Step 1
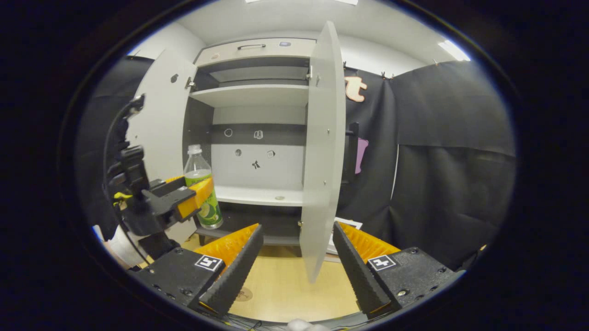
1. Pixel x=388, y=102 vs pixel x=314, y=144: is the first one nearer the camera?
No.
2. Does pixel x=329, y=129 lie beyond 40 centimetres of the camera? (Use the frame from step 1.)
No.
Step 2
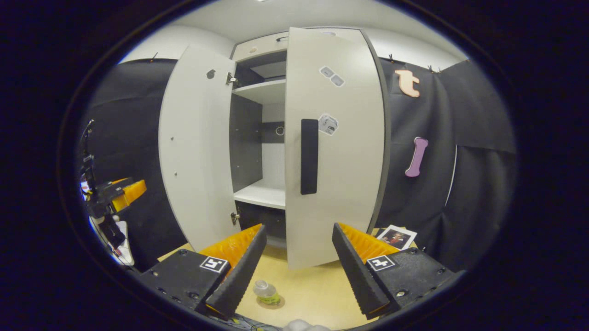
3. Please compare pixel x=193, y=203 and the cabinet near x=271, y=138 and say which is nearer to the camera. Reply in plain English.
Of pixel x=193, y=203 and the cabinet near x=271, y=138, the shallower in depth is pixel x=193, y=203.
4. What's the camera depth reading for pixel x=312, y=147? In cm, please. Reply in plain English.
The distance between the lens and pixel x=312, y=147 is 27.3 centimetres.
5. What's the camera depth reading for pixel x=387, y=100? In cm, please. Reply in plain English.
The distance between the camera and pixel x=387, y=100 comes out to 29.3 centimetres.
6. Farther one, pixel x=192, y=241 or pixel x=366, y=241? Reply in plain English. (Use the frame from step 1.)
Measured from the camera, the farther of pixel x=192, y=241 and pixel x=366, y=241 is pixel x=192, y=241.
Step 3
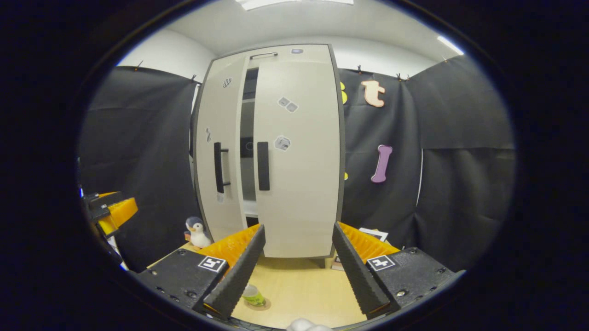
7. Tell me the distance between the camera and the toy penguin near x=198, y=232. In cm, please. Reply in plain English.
The camera sees the toy penguin near x=198, y=232 at a depth of 55.7 centimetres.
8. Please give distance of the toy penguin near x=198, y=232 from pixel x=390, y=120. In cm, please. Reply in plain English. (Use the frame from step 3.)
The segment joining the toy penguin near x=198, y=232 and pixel x=390, y=120 has a length of 144.6 centimetres.
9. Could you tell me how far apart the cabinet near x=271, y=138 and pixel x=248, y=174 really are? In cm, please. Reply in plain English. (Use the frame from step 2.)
Straight-line distance, the cabinet near x=271, y=138 to pixel x=248, y=174: 22.3 centimetres.
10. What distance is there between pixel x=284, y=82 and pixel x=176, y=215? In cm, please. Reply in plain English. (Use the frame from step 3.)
Between pixel x=284, y=82 and pixel x=176, y=215, the distance is 112.8 centimetres.
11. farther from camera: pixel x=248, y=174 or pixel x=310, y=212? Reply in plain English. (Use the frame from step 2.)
Out of pixel x=248, y=174 and pixel x=310, y=212, the one further from the camera is pixel x=248, y=174.
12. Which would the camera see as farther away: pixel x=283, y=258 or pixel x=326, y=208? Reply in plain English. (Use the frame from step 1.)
Measured from the camera, the farther of pixel x=283, y=258 and pixel x=326, y=208 is pixel x=283, y=258.
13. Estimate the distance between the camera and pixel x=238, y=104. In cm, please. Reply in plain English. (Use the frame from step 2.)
The scene depth at pixel x=238, y=104 is 49.4 centimetres.
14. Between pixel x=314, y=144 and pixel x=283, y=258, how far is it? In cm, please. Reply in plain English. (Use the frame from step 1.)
A string stretched from pixel x=283, y=258 to pixel x=314, y=144 would measure 56.2 centimetres.
